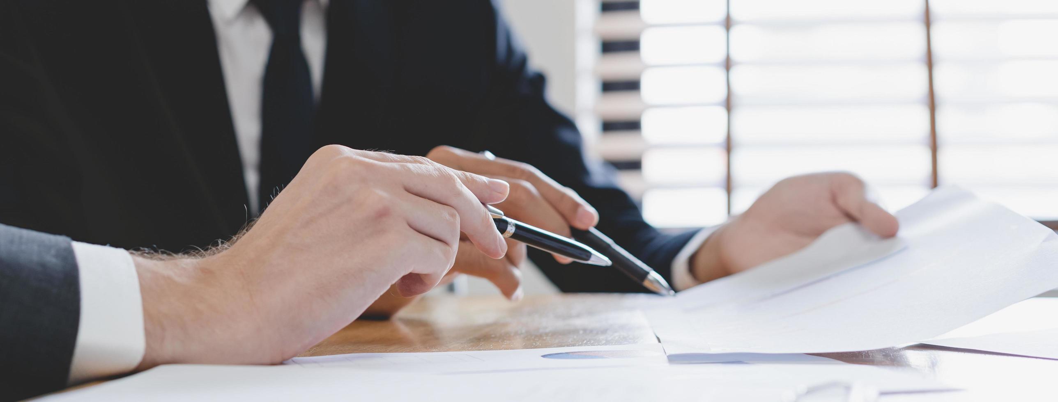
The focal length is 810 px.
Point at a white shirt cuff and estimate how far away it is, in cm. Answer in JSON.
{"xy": [107, 314], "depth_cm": 42.3}
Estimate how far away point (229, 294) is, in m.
0.463
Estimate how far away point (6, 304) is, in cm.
39.6
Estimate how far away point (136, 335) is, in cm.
43.2
